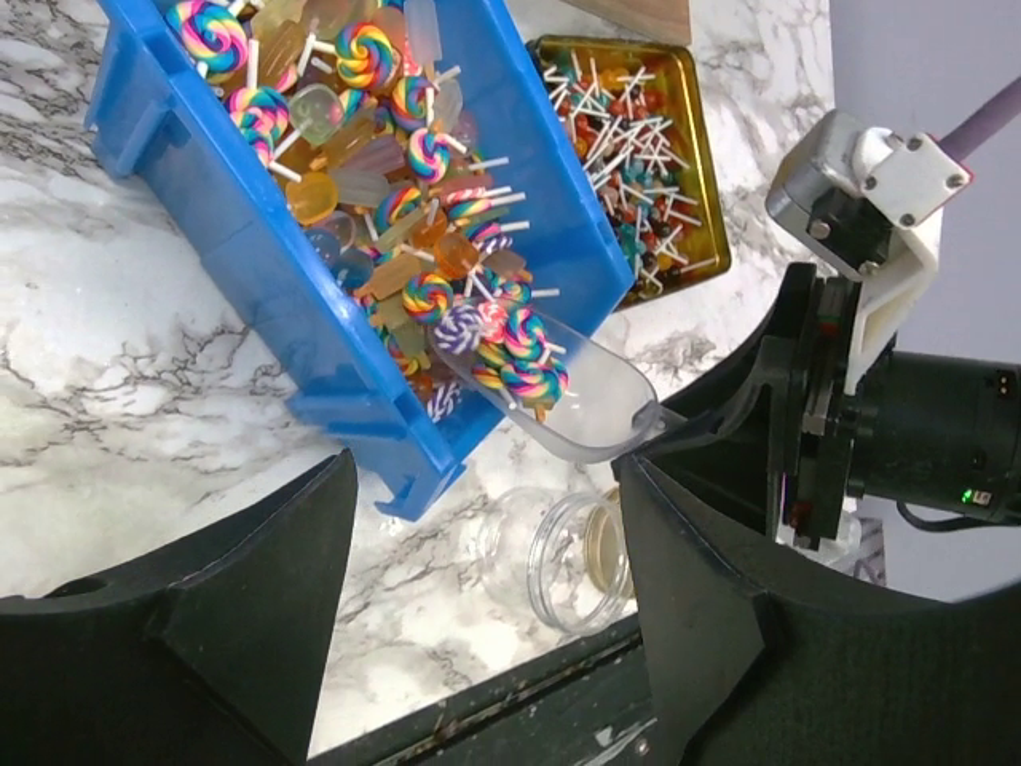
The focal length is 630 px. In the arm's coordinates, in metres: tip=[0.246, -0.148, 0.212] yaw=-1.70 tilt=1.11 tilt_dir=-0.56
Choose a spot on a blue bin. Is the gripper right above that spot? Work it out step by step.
Blue bin: at (165, 128)
Spot straight below the gripper: (233, 454)
Gap right in the picture ≈ -0.052 m
Gap up in the picture ≈ 0.113 m
Picture right, in the arm's axes = (cos(yaw), sin(yaw)) = (cos(-1.70), sin(-1.70)) = (-0.129, -0.992)
Picture up, in the arm's axes = (-sin(yaw), cos(yaw)) = (0.992, -0.129)
Move = gap right · picture right + gap up · picture up = -0.052 · (-0.129, -0.992) + 0.113 · (0.992, -0.129) = (0.119, 0.037) m
Target = tip + move = (0.246, -0.148) + (0.119, 0.037) = (0.365, -0.111) m
Distance to move = √(0.119² + 0.037²) = 0.125 m
Lined up (within 0.02 m)? 0.125 ≥ 0.02, so no
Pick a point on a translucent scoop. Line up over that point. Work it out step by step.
Translucent scoop: at (608, 414)
Spot straight below the gripper: (233, 454)
Gap right in the picture ≈ 0.133 m
Gap up in the picture ≈ 0.020 m
Picture right, in the arm's axes = (cos(yaw), sin(yaw)) = (cos(-1.70), sin(-1.70)) = (-0.129, -0.992)
Picture up, in the arm's axes = (-sin(yaw), cos(yaw)) = (0.992, -0.129)
Move = gap right · picture right + gap up · picture up = 0.133 · (-0.129, -0.992) + 0.020 · (0.992, -0.129) = (0.003, -0.135) m
Target = tip + move = (0.246, -0.148) + (0.003, -0.135) = (0.249, -0.283) m
Distance to move = √(0.003² + (-0.135)²) = 0.135 m
Lined up to begin with (within 0.02 m)? 0.135 ≥ 0.02, so no
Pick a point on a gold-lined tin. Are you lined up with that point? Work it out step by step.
Gold-lined tin: at (704, 246)
Spot straight below the gripper: (233, 454)
Gap right in the picture ≈ 0.344 m
Gap up in the picture ≈ 0.164 m
Picture right, in the arm's axes = (cos(yaw), sin(yaw)) = (cos(-1.70), sin(-1.70)) = (-0.129, -0.992)
Picture up, in the arm's axes = (-sin(yaw), cos(yaw)) = (0.992, -0.129)
Move = gap right · picture right + gap up · picture up = 0.344 · (-0.129, -0.992) + 0.164 · (0.992, -0.129) = (0.118, -0.362) m
Target = tip + move = (0.246, -0.148) + (0.118, -0.362) = (0.364, -0.510) m
Distance to move = √(0.118² + (-0.362)²) = 0.381 m
Lined up (within 0.02 m)? 0.381 ≥ 0.02, so no
